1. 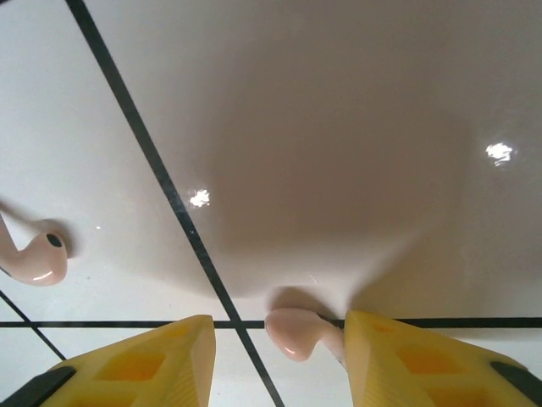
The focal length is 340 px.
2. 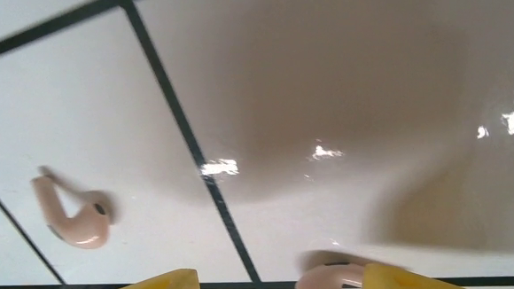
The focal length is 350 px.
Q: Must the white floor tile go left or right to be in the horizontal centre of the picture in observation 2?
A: Right.
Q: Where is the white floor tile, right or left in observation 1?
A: Left.
